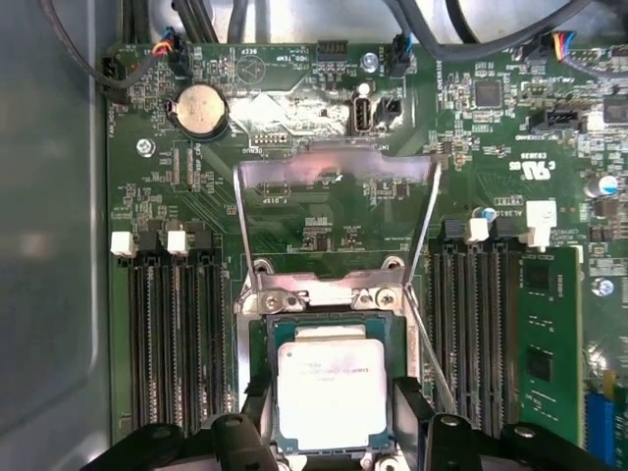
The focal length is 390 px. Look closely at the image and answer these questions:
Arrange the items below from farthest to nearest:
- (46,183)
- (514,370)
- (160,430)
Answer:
(514,370)
(46,183)
(160,430)

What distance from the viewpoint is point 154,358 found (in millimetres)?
158

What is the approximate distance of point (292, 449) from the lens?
0.510 ft

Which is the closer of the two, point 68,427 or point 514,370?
point 68,427

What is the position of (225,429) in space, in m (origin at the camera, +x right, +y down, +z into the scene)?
(-0.023, 0.050, 0.102)

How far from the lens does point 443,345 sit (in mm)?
163

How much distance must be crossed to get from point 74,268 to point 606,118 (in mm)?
227

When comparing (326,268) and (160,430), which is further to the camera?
(326,268)

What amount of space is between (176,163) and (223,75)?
4.2 centimetres

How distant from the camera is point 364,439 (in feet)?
0.510

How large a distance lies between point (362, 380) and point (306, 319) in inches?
1.27

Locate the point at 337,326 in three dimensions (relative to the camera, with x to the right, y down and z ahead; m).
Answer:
(0.010, 0.035, 0.157)

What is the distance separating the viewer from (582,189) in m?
0.169

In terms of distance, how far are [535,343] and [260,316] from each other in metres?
0.109

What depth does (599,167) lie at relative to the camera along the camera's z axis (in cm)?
17.0

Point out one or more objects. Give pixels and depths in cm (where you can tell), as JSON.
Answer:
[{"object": "green motherboard", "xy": [324, 246], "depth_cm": 16.3}, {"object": "thin metal locking lever", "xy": [432, 353], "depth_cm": 16.3}, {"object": "coin battery", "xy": [201, 107], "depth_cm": 15.6}, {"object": "cpu cover", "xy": [339, 164]}]

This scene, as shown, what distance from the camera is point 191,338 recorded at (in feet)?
0.520

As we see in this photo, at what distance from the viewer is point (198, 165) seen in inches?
6.37
